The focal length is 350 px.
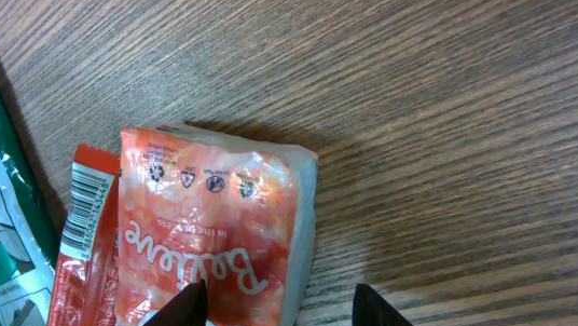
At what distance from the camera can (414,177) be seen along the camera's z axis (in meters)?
0.10

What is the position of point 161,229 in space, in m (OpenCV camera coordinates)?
(-0.035, 0.018, 0.093)

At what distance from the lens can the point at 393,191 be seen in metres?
0.10

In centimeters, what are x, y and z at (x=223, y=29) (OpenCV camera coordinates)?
(-2.0, -4.1, 10.8)

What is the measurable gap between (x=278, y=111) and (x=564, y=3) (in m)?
0.07

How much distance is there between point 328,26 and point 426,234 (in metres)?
0.06

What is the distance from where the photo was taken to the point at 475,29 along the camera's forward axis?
8.6cm

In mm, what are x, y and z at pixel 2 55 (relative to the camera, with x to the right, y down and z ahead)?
(-120, -45, 143)

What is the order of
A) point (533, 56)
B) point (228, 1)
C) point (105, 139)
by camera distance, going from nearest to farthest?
point (533, 56) → point (228, 1) → point (105, 139)

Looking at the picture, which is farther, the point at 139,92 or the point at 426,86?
the point at 139,92

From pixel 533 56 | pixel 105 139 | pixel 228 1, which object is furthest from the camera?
pixel 105 139

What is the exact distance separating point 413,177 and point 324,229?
0.03 metres

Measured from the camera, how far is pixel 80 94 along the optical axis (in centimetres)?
13.2

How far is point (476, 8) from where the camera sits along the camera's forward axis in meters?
0.09

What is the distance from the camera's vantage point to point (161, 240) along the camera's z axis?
9.4 cm

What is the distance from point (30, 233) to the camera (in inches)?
5.39

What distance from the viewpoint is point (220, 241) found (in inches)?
3.48

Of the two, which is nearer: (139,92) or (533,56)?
(533,56)

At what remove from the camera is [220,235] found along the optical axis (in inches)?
3.47

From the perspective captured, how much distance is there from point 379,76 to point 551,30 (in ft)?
0.13

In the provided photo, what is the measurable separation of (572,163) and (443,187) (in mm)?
28

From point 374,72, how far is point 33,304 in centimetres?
16.5
